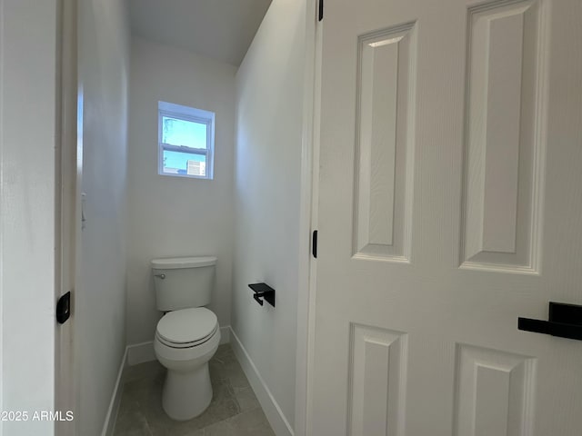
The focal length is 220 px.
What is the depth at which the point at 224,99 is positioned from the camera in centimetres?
201

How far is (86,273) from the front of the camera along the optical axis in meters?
0.82

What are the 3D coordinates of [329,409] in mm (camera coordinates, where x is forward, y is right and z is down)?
(720, 124, 615)

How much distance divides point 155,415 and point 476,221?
1849 mm

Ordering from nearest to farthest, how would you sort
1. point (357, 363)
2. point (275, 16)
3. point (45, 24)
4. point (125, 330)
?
point (45, 24), point (357, 363), point (275, 16), point (125, 330)

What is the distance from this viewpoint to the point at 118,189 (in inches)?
52.9

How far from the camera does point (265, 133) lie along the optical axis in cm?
143

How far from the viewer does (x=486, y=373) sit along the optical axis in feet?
1.75

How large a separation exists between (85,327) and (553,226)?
1.39m

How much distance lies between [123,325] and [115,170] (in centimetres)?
112

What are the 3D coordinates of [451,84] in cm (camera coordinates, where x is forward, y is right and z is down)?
(55, 39, -33)

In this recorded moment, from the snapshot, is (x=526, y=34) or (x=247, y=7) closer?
(x=526, y=34)

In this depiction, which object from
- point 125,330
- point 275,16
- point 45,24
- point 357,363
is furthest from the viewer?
point 125,330

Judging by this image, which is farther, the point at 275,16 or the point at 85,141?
the point at 275,16

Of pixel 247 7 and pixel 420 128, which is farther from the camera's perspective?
pixel 247 7

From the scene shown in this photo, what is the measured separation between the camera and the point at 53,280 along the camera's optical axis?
48 centimetres

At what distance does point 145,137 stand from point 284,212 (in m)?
1.40

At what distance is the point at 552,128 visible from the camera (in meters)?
0.48

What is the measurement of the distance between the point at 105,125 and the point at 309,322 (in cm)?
125

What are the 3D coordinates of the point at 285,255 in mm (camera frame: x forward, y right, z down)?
(1165, -31, 196)

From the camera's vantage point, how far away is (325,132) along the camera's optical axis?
723 millimetres

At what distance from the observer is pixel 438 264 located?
0.57m

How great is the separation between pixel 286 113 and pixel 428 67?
2.38ft
